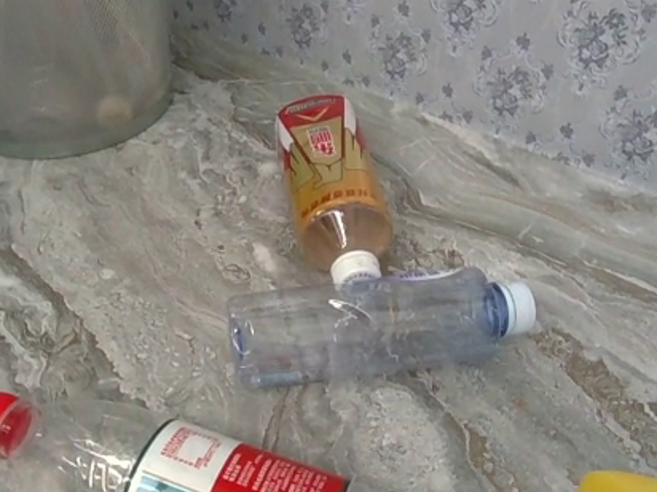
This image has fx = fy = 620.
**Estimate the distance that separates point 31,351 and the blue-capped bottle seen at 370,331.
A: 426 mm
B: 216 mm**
B: 216 mm

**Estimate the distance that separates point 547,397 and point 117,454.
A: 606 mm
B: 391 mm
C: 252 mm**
C: 252 mm

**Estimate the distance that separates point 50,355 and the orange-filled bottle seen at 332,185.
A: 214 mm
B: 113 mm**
A: 214 mm

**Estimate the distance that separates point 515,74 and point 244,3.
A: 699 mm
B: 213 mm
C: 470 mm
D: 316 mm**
D: 316 mm

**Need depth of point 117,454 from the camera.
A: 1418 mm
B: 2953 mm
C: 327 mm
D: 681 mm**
C: 327 mm

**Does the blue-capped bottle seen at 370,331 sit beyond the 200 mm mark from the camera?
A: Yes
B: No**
A: Yes

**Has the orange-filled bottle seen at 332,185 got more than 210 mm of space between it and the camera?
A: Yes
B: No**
A: Yes

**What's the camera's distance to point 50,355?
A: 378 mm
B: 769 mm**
A: 378 mm

